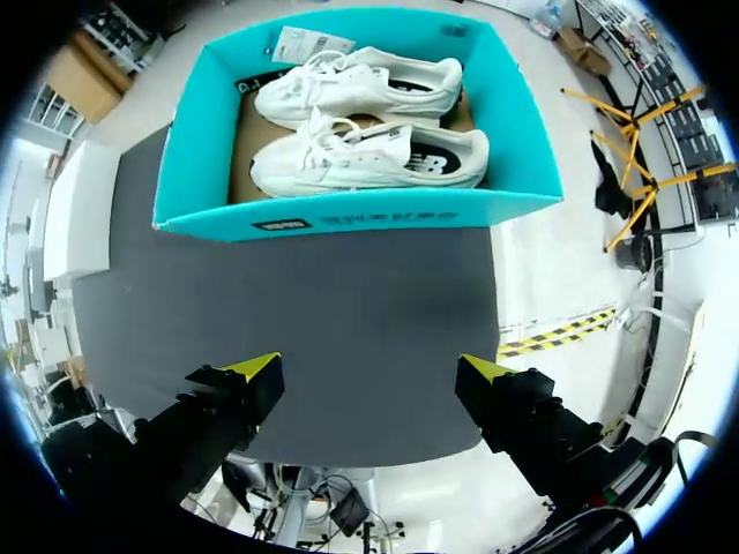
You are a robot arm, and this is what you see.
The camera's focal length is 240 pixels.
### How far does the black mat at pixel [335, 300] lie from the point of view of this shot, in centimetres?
About 32.6 centimetres

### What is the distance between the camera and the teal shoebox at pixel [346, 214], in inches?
About 8.8 inches

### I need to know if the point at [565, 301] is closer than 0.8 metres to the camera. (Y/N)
N

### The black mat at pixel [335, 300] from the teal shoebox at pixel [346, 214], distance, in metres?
About 0.140 metres

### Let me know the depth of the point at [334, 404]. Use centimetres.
About 32.8 centimetres

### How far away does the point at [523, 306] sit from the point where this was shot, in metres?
About 1.104 metres

